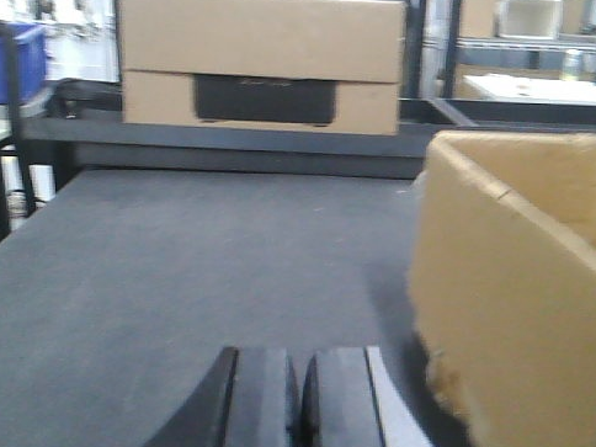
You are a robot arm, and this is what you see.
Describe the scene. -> A dark, flat surface fills much of the view, with part of a tan box on the right and the dark tips of a gripper at the bottom. Behind it are more tan boxes and some dark framework, with a bit of blue at the upper left.
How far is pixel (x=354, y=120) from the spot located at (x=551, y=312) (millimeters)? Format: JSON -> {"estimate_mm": 735}
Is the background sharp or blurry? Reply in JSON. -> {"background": "blurry"}
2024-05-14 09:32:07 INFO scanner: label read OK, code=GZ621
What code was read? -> The code read was GZ621.
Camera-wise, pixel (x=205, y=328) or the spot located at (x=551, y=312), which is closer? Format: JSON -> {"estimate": "spot located at (x=551, y=312)"}
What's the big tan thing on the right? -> It looks like a cardboard box, only partly in view.
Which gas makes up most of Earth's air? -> Nitrogen
